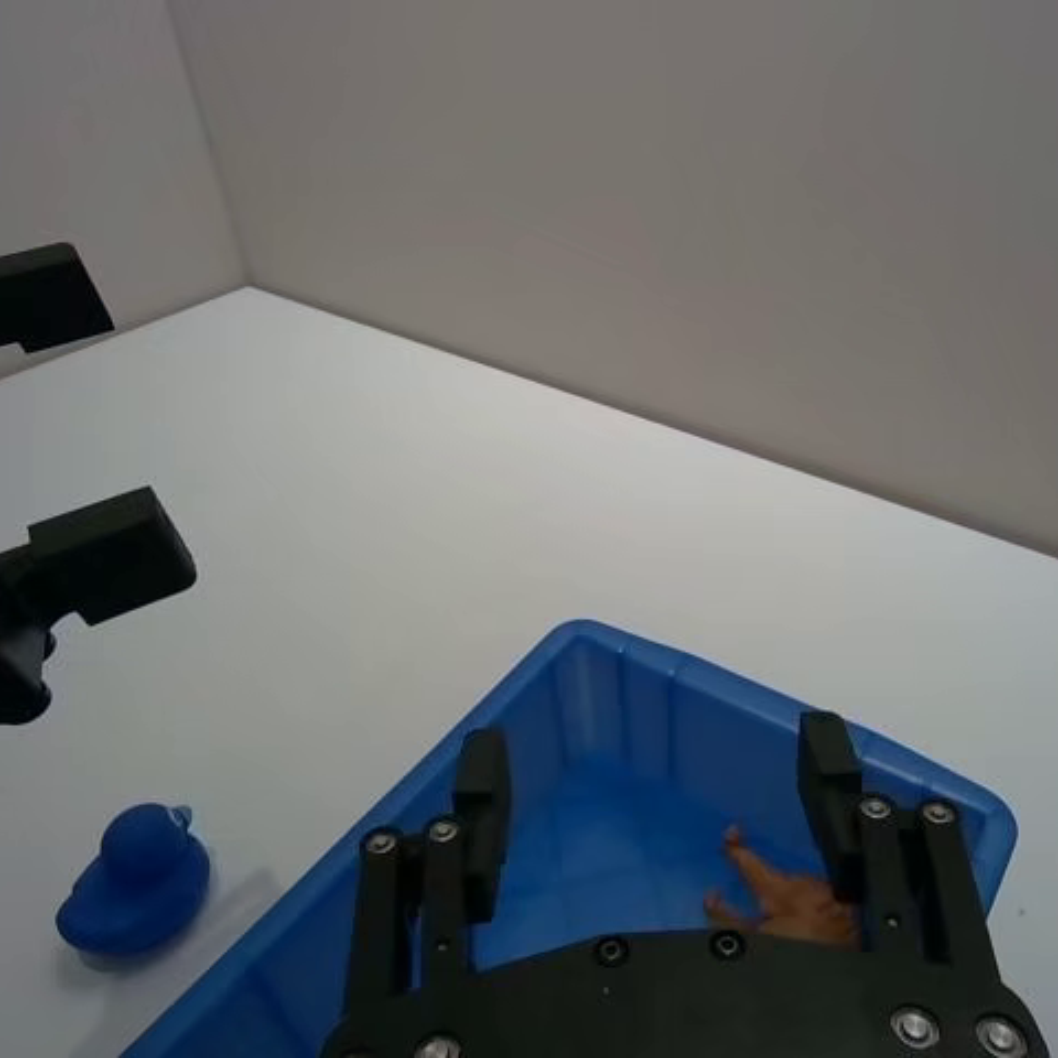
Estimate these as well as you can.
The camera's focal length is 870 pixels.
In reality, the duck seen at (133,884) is 43 millimeters wide.
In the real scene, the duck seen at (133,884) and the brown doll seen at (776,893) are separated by 232 millimeters, point to point.
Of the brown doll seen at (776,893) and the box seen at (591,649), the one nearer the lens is the brown doll.
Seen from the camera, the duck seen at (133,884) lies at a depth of 313 millimeters.
